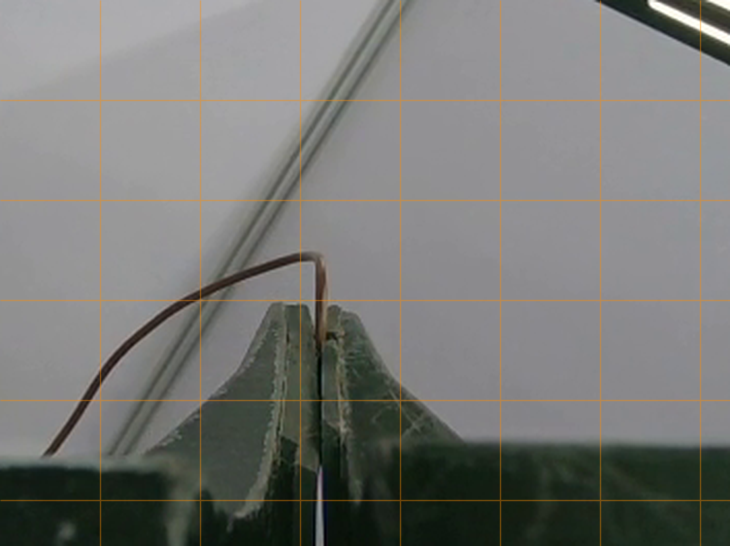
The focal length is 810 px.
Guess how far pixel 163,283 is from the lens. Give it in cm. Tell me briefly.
The image puts pixel 163,283 at a depth of 111.6 cm.

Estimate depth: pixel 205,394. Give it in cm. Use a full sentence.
From the look of it, pixel 205,394 is 118.9 cm from the camera.

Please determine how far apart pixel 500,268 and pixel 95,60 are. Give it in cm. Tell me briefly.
The straight-line distance between pixel 500,268 and pixel 95,60 is 51.8 cm.

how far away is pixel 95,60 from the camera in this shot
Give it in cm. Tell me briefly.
Measured from the camera, pixel 95,60 is 83.3 cm away.

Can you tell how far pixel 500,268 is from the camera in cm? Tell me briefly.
The camera's distance to pixel 500,268 comes out to 98.0 cm.

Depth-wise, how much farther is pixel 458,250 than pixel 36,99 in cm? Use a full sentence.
The difference in camera distance, pixel 458,250 minus pixel 36,99, is 20.1 cm.

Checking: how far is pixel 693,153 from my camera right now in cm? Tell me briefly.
Pixel 693,153 is at a depth of 88.5 cm.

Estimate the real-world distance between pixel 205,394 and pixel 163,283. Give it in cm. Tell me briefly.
Pixel 205,394 and pixel 163,283 sit about 18.4 cm from each other.

